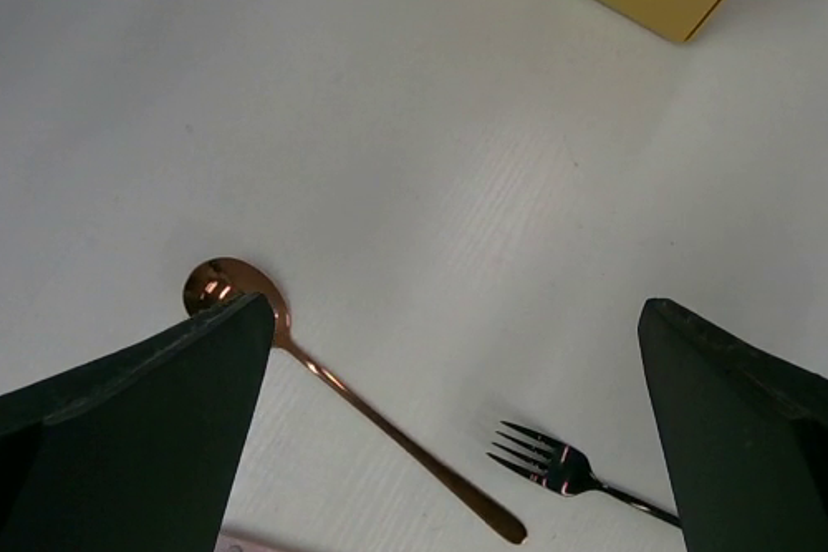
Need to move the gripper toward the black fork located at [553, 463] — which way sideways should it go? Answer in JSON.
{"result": "right"}
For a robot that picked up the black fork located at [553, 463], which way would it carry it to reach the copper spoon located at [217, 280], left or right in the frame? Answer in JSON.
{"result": "left"}
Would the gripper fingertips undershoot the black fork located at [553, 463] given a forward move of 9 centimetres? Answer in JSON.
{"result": false}
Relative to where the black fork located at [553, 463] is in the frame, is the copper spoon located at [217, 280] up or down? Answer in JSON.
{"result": "up"}
